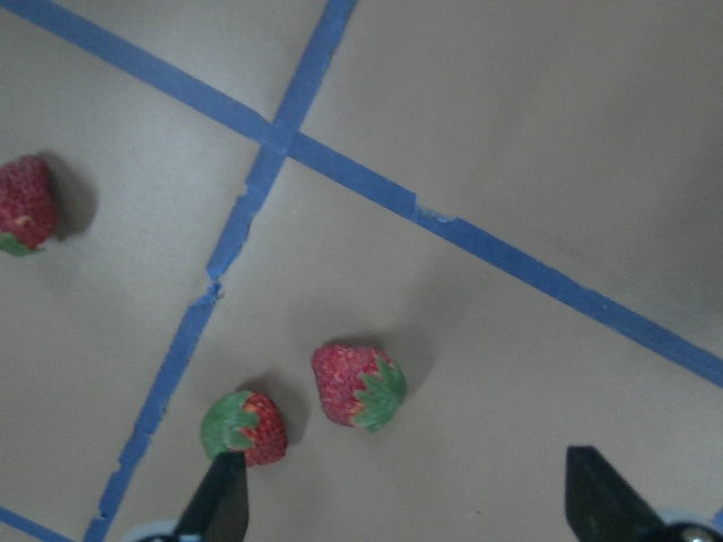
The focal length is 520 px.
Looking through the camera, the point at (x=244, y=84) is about 183 mm away.
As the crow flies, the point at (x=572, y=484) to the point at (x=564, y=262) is 83 mm.
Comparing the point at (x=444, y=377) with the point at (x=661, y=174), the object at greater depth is the point at (x=444, y=377).
